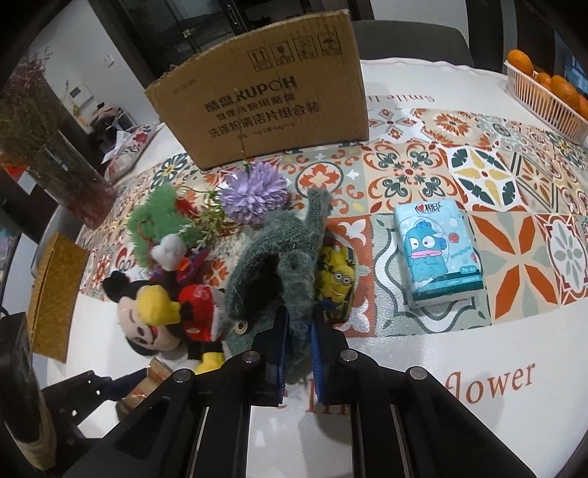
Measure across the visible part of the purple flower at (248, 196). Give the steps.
Actual span ≈ 5.9 cm
Opposite edges: (224, 212), (282, 175)
Apparent span = √((282 − 224)² + (212 − 175)²) = 69 px
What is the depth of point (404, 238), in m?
0.139
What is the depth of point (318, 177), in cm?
22.2
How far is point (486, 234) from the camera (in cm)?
14.3
